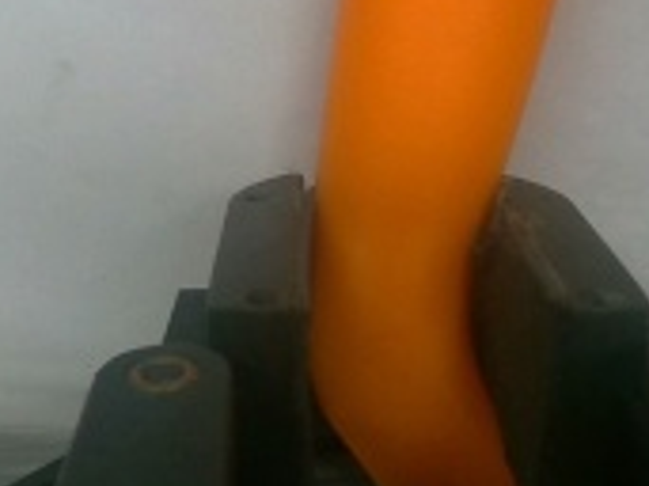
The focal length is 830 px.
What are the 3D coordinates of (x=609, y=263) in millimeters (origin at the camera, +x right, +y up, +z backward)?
(26, -2, -76)

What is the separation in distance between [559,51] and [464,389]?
0.155 feet

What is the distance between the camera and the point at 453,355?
8.7 cm

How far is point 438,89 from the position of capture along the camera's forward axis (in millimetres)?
82

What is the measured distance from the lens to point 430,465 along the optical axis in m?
0.086

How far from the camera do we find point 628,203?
10.7 cm

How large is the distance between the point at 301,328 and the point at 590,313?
2.5cm

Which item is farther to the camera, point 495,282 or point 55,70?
point 55,70

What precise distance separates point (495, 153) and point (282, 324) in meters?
0.031

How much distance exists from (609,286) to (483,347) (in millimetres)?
20

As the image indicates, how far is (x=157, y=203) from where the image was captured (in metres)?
0.108

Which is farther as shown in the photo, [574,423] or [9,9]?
[9,9]

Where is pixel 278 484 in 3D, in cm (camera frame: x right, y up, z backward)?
(-0.4, -2.2, -7.4)

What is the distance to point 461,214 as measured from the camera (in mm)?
86

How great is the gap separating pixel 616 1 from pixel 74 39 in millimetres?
70

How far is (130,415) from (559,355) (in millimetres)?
36

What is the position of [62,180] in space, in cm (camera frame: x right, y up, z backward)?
(-3.4, 0.8, -10.8)

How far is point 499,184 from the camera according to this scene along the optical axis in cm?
8.9

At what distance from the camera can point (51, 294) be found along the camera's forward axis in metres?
0.109

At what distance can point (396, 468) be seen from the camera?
0.087 meters
